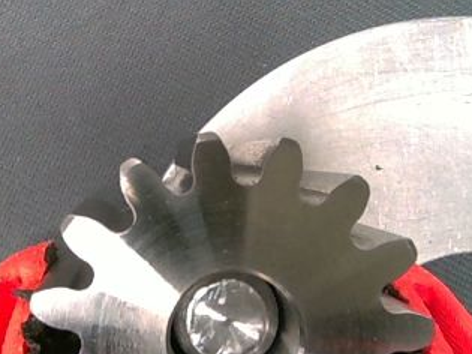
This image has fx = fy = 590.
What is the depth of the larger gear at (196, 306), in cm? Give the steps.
Physical size ≈ 4.6 cm
Edge pixels: (32, 306), (403, 306)
Apparent size = 403 - 32 = 371 px
Distance = focal length * physical size / apparent size = 590 * 4.6 / 371 = 7.3 cm
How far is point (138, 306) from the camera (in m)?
0.071
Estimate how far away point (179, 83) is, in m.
0.115
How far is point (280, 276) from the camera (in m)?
0.070
